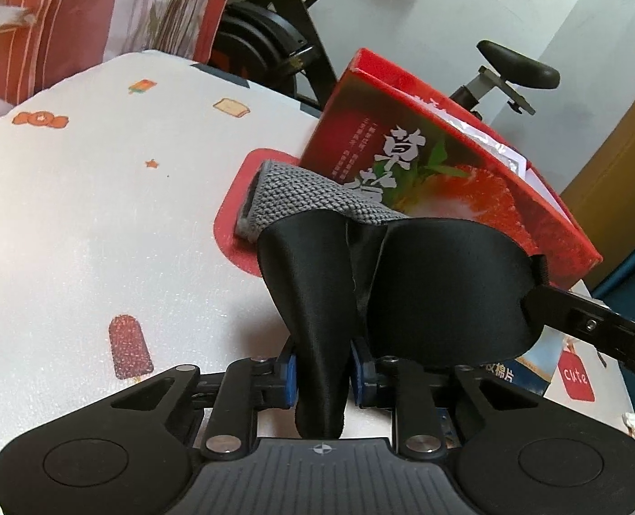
Identify the one closer to the camera: the point at (x=262, y=355) or the point at (x=381, y=299). Answer: point at (x=381, y=299)
Identify the one closer to the camera: the point at (x=186, y=332) or the point at (x=293, y=480). Answer: point at (x=293, y=480)
Identify the one closer to the camera: the point at (x=90, y=107) or the point at (x=106, y=366). Answer: point at (x=106, y=366)
